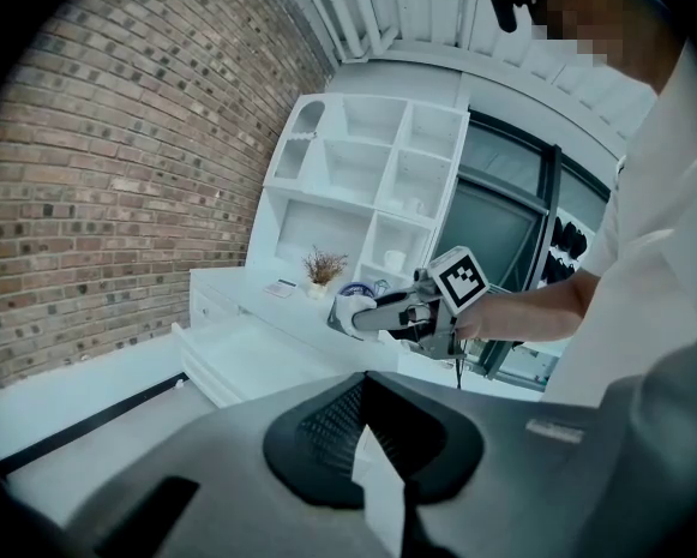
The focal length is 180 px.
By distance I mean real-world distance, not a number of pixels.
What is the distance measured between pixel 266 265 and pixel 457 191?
1595 millimetres

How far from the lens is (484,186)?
1.165 meters

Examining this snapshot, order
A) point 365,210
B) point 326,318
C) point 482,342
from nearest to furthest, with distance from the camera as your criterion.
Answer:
point 326,318 → point 365,210 → point 482,342

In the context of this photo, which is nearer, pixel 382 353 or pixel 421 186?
pixel 382 353

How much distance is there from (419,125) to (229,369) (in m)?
1.455

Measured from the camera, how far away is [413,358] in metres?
1.279

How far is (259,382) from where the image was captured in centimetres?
45.8

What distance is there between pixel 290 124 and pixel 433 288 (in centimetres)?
125.3

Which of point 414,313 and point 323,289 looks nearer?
point 414,313

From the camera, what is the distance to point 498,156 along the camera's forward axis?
44.88 inches

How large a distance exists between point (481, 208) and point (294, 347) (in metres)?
1.664

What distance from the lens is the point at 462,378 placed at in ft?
3.711

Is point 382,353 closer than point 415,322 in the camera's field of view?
No

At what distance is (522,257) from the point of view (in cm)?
117.5

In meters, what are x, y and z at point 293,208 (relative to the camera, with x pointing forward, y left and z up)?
(1.237, 0.397, 0.510)

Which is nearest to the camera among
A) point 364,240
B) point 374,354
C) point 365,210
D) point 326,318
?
point 374,354

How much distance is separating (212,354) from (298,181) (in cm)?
88.4

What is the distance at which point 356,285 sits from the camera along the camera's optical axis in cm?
65.8

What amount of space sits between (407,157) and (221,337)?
44.36 inches

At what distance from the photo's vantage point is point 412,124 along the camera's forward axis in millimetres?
807

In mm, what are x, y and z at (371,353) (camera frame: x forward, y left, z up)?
(581, -76, -253)

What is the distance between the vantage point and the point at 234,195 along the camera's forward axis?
0.948m

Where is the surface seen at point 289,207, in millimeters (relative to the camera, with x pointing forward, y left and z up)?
(1243, 427, 523)
